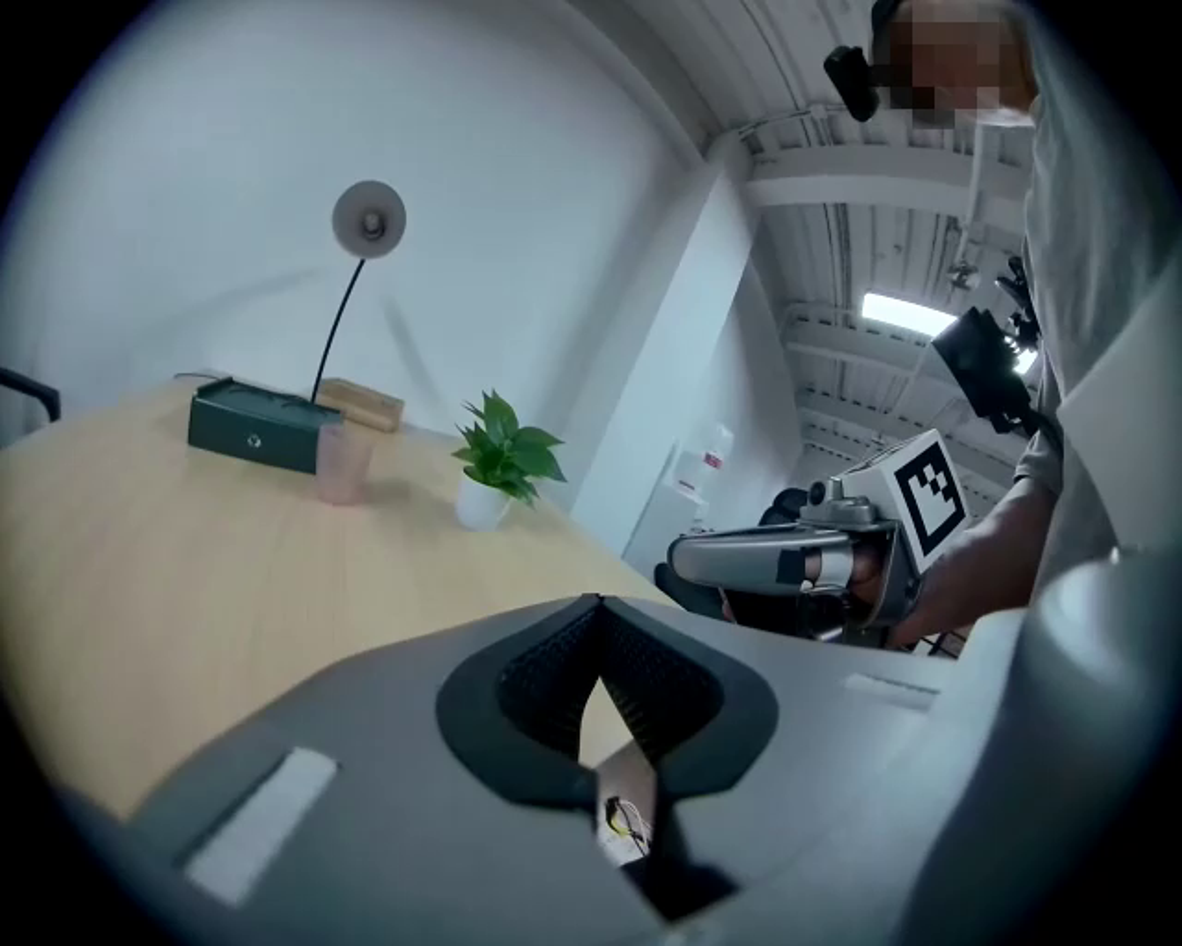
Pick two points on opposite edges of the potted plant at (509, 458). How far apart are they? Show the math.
Actual size ≈ 13.2 cm
Edge pixels: (464, 461), (553, 456)
Apparent size = √((553 - 464)² + (461 - 456)²) = 89 px
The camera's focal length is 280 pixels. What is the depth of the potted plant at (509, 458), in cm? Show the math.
Depth = focal length × actual size / apparent size = 280 × 13.2 / 89 = 41.5 cm
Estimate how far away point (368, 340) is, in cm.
65.5
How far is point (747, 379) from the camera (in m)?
2.322
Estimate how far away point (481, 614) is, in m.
0.262
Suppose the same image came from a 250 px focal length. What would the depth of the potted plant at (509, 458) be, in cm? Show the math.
Depth = focal length × actual size / apparent size = 250 × 13.2 / 89 = 37.1 cm
